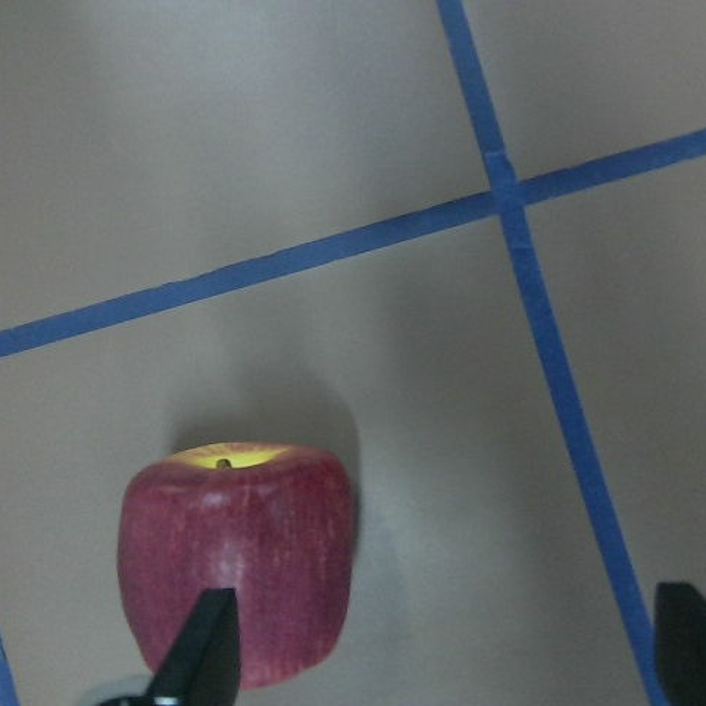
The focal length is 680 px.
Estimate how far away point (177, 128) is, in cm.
25.8
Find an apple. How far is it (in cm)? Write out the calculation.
Position in the image: (249, 518)
Edge pixels: (118, 565), (350, 565)
Span in the image = 350 - 118 = 232 px
Physical span: about 7.1 cm
Distance from the camera = focal length * physical span / span in the image = 680 * 7.1 / 232 = 20.8 cm
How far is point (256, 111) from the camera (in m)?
0.258
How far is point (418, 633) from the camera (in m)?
0.253
